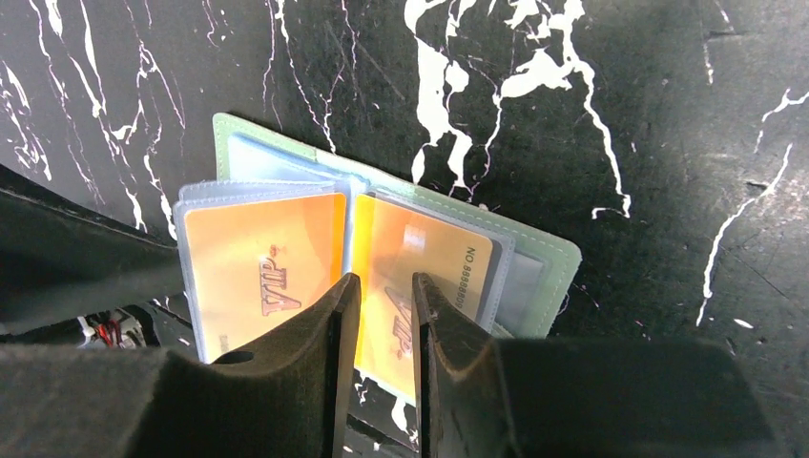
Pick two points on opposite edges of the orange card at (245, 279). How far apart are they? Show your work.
True size ≈ 5.4 cm
Edges: (193, 286), (339, 269)
Apparent size = √((339 - 193)² + (286 - 269)²) = 147 px
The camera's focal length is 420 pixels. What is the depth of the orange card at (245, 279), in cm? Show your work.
Distance from the camera = focal length · true size / apparent size = 420 · 5.4 / 147 = 15.4 cm
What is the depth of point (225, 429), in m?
0.05
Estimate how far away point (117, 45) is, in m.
0.20
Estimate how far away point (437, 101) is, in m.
0.13
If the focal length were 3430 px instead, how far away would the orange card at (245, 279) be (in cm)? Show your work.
Distance from the camera = focal length · true size / apparent size = 3430 · 5.4 / 147 = 126.0 cm
